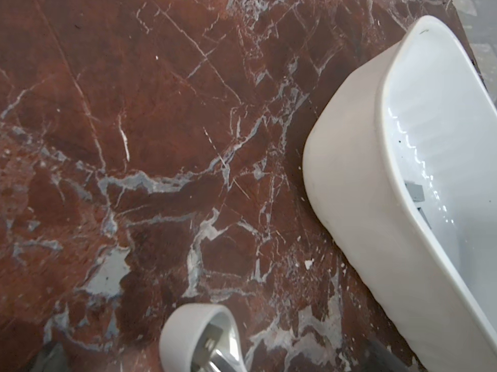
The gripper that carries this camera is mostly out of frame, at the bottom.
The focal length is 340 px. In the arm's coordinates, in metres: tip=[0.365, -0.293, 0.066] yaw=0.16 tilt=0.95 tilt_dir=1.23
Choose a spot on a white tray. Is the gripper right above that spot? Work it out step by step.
White tray: pixel (359, 188)
Where the gripper would land: (131, 340)
Gap right in the picture ≈ 0.097 m
Gap up in the picture ≈ 0.062 m
Picture right, in the arm's axes = (cos(yaw), sin(yaw)) = (cos(0.16), sin(0.16)) = (0.987, 0.159)
Picture up, in the arm's axes = (-sin(yaw), cos(yaw)) = (-0.159, 0.987)
Move = gap right * picture right + gap up * picture up = 0.097 * (0.987, 0.159) + 0.062 * (-0.159, 0.987) = (0.086, 0.077) m
Target = tip + move = (0.365, -0.293) + (0.086, 0.077) = (0.451, -0.216) m
Length of the move = sqrt(0.086^2 + 0.077^2) = 0.115 m
Lined up (within 0.02 m)? 0.115 >= 0.02, so no
